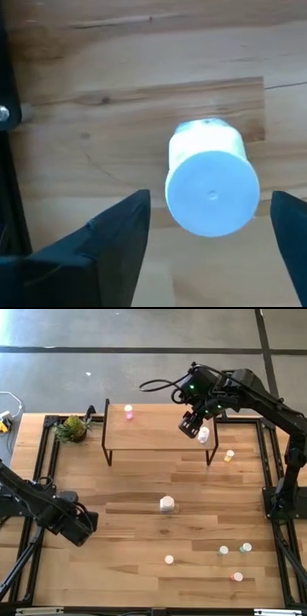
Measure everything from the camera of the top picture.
camera depth of the white bottle @ (210, 183) (centimetres)	11.7
distance from the spot at (39, 56) to the white bottle @ (210, 183) (centimetres)	15.4
range to the spot at (118, 278) (centimetres)	7.1
farther one between the spot at (220, 175) and the spot at (39, 56)	spot at (39, 56)
the spot at (220, 175) to the spot at (158, 77) dist (centimetres)	10.2
lens-to-spot at (119, 73) distance (centimetres)	19.6
